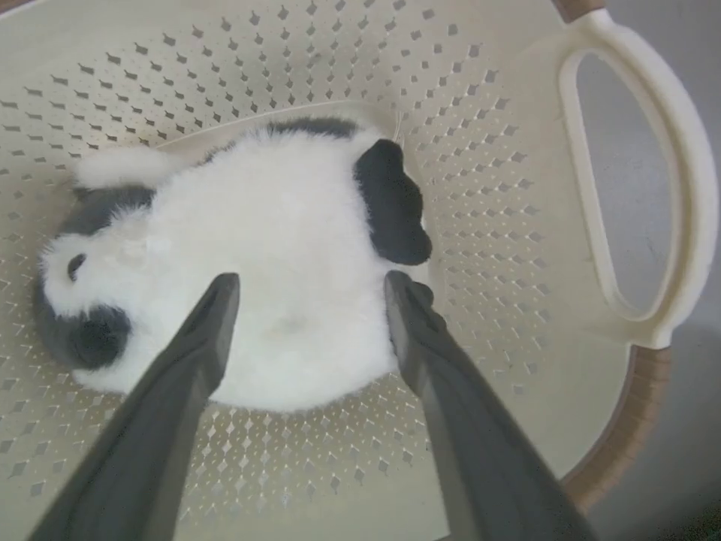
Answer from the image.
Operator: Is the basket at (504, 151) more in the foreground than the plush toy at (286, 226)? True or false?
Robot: false
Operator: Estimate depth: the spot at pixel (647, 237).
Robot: ~31.0 cm
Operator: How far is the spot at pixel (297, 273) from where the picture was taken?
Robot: ~15.6 cm
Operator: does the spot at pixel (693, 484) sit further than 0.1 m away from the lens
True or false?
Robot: true
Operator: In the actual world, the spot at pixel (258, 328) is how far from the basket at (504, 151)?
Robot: ~14.7 cm
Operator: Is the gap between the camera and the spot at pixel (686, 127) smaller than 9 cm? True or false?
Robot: false
